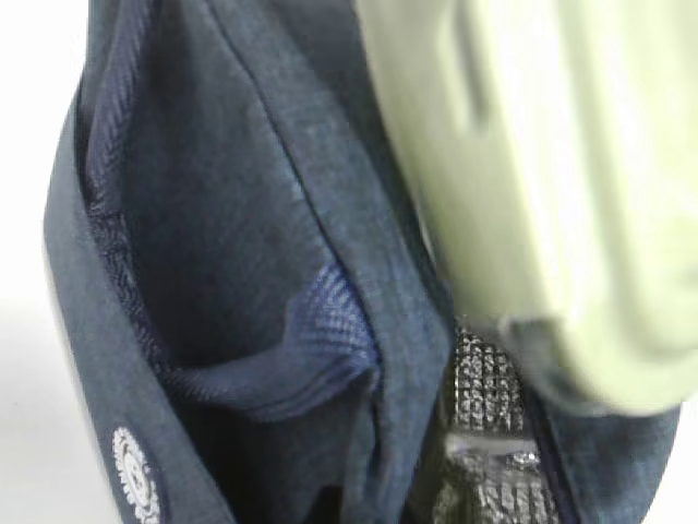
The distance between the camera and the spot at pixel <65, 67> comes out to 0.34 meters.
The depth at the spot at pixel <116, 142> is 0.16 meters.
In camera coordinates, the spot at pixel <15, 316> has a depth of 0.25 meters.
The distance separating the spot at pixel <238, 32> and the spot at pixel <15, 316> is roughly 0.20 meters.
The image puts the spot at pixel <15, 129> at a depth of 0.31 meters.
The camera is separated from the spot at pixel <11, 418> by 0.23 meters.
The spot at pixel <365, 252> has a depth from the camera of 0.10 meters.
